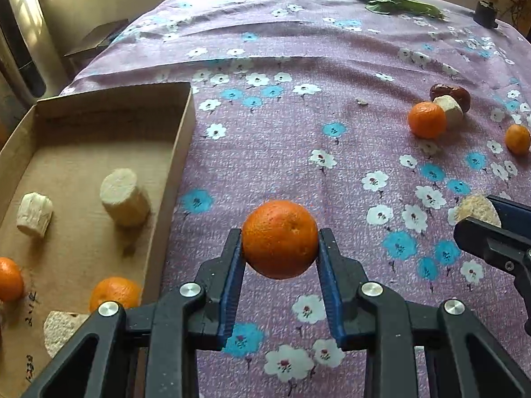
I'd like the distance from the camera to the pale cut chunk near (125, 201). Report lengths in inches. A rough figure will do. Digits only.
6
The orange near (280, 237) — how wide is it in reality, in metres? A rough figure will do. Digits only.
0.03
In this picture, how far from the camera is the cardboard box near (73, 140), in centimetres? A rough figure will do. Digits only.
23
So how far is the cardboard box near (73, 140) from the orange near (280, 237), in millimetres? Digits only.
254
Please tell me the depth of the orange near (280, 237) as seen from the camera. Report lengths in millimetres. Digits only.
104
